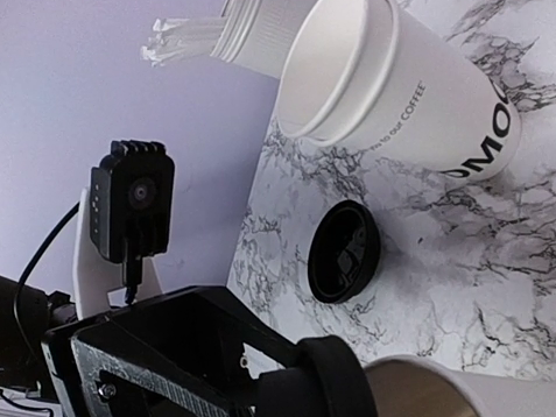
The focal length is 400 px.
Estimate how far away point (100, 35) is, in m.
0.554
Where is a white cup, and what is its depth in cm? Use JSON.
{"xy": [372, 82], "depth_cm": 15.5}
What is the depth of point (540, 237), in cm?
19.0
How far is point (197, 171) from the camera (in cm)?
68.3
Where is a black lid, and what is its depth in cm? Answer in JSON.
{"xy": [344, 253], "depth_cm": 35.6}
